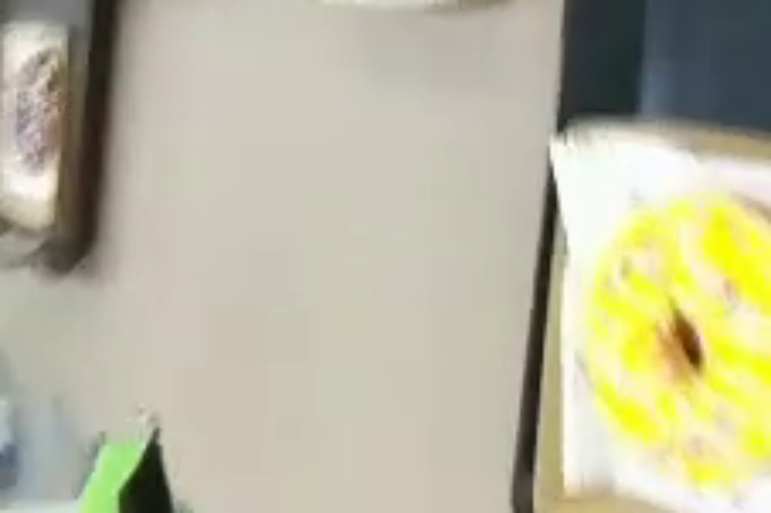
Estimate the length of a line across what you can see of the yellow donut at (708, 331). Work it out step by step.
Physical size ≈ 9.0 cm
Edges: (662, 206), (751, 473)
Size in pixels = √((751 - 662)² + (473 - 206)²) = 281 px
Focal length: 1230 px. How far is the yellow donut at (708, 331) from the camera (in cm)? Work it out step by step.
Distance = focal length × physical size / size in pixels = 1230 × 9.0 / 281 = 39.4 cm
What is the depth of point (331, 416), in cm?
60.7
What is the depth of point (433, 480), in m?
0.545
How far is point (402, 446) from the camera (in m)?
0.564
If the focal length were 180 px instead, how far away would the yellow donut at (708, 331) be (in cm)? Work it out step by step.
Distance = focal length × physical size / size in pixels = 180 × 9.0 / 281 = 5.8 cm
